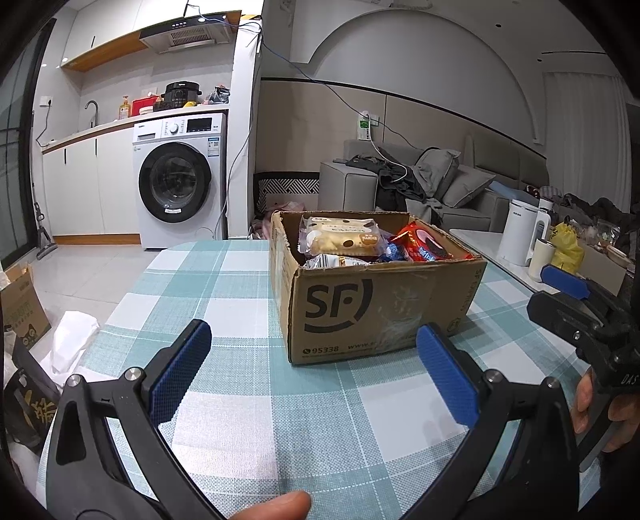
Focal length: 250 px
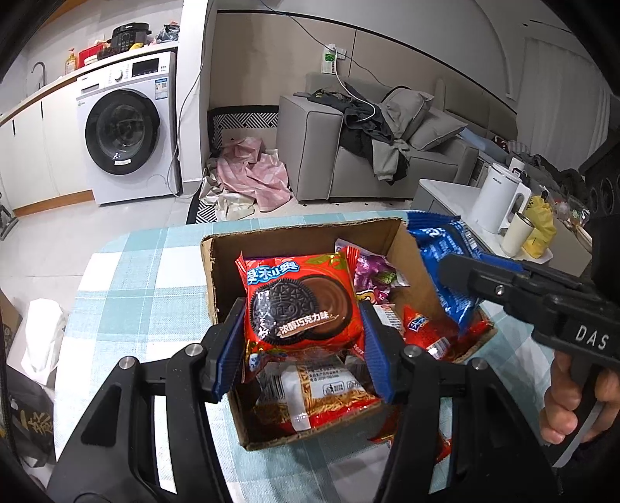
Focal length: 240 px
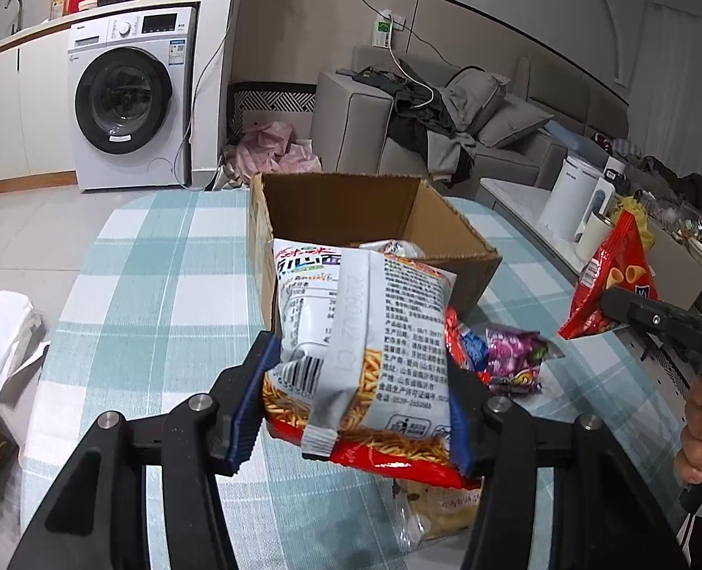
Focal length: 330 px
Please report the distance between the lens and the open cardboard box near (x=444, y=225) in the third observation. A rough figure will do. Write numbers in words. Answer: forty-two centimetres
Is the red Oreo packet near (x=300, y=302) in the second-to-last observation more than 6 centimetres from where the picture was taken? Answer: yes
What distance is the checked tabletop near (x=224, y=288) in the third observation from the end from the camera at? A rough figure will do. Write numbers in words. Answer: forty centimetres
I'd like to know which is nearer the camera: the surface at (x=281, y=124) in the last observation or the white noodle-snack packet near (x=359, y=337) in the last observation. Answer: the white noodle-snack packet near (x=359, y=337) in the last observation
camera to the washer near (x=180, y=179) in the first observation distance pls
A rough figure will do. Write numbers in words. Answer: one hundred sixty-five centimetres
